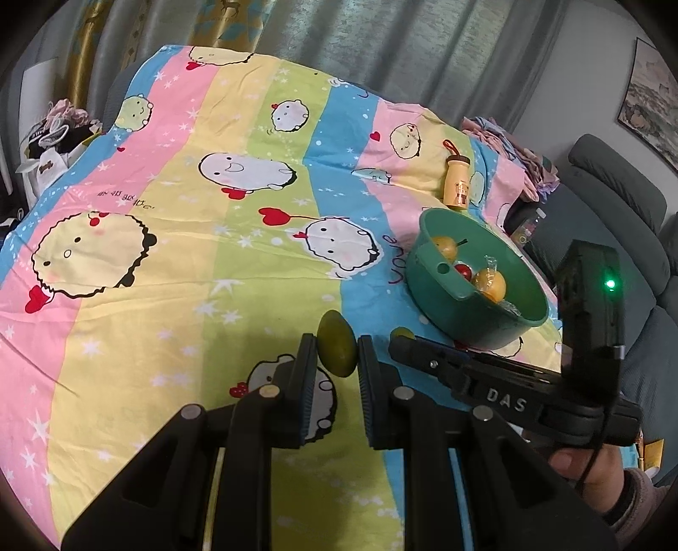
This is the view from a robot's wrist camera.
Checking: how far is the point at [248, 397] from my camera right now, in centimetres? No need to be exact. Approximately 7cm
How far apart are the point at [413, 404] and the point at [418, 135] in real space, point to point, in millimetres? Approximately 646mm
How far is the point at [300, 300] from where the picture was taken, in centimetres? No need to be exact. Approximately 23cm
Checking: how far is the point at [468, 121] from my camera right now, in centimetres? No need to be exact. Approximately 75cm
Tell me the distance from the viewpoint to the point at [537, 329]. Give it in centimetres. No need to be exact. Approximately 34cm
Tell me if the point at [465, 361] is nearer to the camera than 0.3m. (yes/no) Yes
